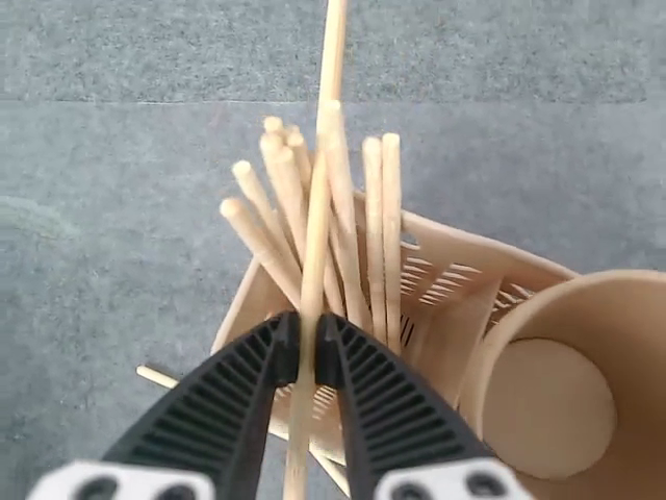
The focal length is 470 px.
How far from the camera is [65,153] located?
34.1 cm

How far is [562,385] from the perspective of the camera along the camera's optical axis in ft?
0.58

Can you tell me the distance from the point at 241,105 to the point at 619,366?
0.29m

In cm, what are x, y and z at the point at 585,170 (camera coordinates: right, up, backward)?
(16.5, 5.4, -32.0)

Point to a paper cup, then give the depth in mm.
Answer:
(552, 400), 176 mm

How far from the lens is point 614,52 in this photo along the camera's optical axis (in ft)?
1.12

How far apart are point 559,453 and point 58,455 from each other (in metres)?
0.28

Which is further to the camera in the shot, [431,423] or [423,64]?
[423,64]

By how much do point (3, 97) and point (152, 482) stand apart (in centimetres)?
39.6

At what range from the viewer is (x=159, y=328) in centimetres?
30.5

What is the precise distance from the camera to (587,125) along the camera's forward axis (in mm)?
328

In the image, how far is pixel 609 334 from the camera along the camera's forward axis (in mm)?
152

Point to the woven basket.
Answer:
(442, 275)

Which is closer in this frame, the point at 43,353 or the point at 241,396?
the point at 241,396

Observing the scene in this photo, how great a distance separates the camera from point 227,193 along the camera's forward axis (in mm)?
327

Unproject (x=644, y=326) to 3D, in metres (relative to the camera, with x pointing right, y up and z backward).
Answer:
(0.086, -0.022, -0.134)

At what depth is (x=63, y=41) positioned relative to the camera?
36.8 centimetres

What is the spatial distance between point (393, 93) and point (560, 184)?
0.435ft

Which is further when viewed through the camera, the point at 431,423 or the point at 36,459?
the point at 36,459
